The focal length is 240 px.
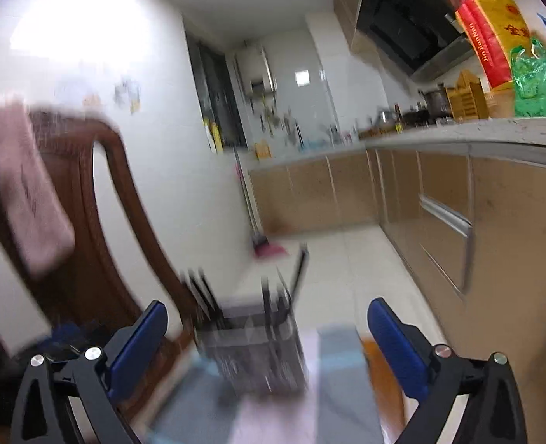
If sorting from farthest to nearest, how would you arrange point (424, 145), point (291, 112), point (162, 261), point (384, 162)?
point (291, 112), point (384, 162), point (424, 145), point (162, 261)

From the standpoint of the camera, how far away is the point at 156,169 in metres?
1.035

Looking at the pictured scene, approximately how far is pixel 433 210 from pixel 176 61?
5.571 feet

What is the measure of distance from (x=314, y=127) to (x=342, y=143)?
47.2 cm

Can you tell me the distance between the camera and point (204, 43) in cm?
200.4

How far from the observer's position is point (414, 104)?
1.633m

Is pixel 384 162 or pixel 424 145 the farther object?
pixel 384 162

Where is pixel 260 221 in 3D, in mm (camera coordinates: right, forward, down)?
(-117, 2335, -8)

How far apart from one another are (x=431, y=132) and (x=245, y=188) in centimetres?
162.0

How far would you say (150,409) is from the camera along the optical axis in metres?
0.287

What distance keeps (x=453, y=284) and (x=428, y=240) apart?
27.7cm

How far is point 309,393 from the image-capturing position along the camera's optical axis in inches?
12.45

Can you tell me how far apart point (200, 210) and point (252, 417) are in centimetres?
121.2

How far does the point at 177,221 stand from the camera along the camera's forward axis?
1146 millimetres

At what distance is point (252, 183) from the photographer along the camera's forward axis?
2.297m

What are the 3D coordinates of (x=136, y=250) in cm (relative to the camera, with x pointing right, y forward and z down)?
(-54.8, 84.9, 10.7)

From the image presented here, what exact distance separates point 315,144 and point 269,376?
2299 mm

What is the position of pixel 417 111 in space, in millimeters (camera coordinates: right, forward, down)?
(895, 1177, -697)

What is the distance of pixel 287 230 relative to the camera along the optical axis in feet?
7.777

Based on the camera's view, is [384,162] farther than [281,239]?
No

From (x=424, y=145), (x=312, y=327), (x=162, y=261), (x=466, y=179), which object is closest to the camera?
(x=162, y=261)

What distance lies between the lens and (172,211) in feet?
3.670

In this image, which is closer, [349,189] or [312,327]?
[312,327]
